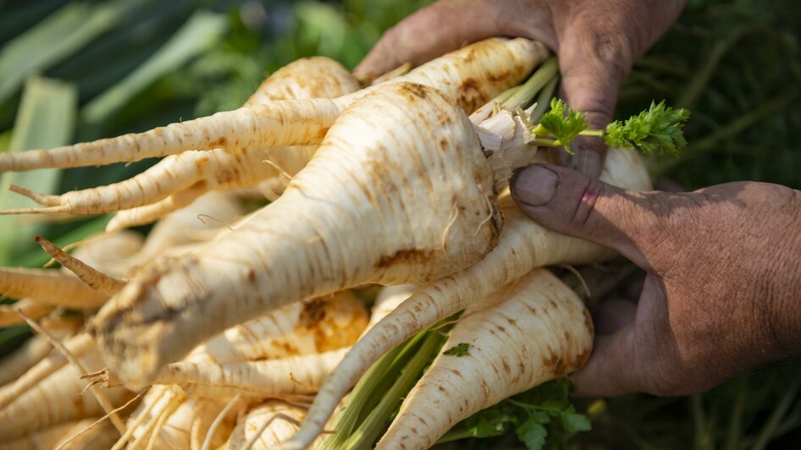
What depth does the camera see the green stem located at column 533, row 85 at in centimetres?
about 48.4 cm
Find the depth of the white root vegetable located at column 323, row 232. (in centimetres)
about 39.7 cm
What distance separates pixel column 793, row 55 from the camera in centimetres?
about 62.9 cm
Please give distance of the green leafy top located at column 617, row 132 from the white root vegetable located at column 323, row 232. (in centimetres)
about 13.7 cm
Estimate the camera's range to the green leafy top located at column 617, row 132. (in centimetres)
about 42.3 cm
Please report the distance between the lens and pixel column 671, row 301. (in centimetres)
about 45.1 cm
